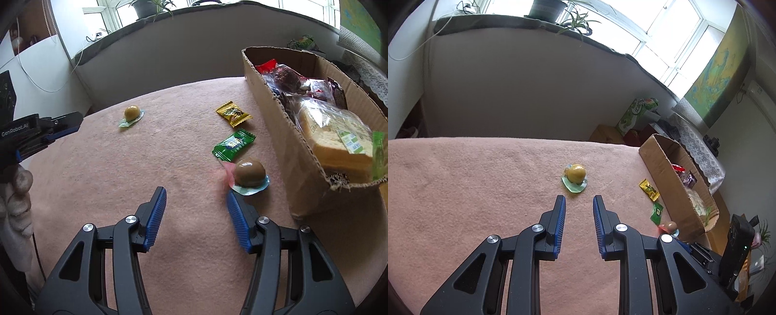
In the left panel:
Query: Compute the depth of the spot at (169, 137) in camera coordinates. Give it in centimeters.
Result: Around 18.2 cm.
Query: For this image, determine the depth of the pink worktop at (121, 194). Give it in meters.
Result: The camera is 0.144 m from the pink worktop at (121, 194).
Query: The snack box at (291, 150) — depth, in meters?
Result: It's roughly 0.089 m from the lens.
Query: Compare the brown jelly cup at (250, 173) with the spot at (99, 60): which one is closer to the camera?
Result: The brown jelly cup at (250, 173) is closer to the camera.
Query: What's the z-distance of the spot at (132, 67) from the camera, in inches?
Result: The camera is 22.5 in from the spot at (132, 67).
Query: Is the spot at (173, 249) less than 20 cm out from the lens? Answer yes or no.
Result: yes
